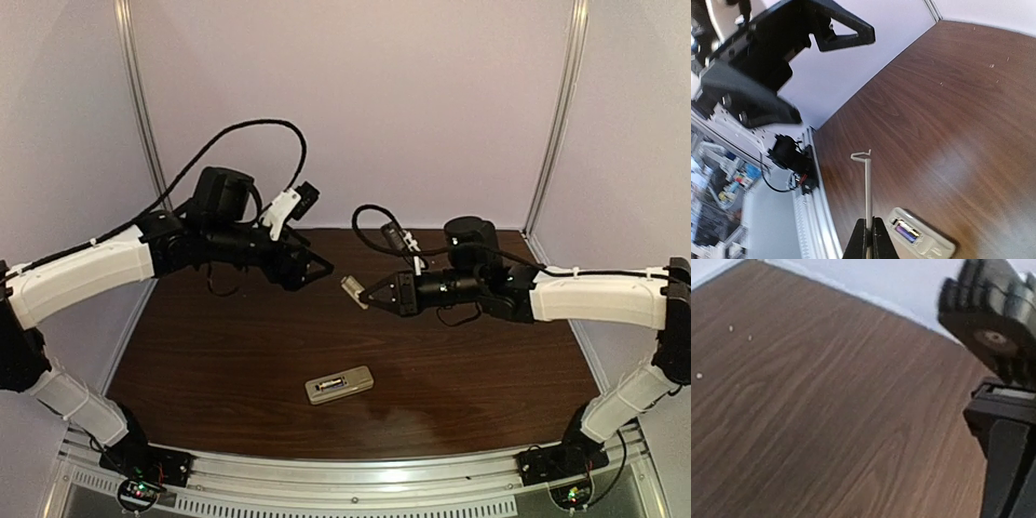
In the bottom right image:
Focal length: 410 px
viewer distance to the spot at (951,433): 53.6cm
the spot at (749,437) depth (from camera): 45.9cm
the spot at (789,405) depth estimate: 50.8cm
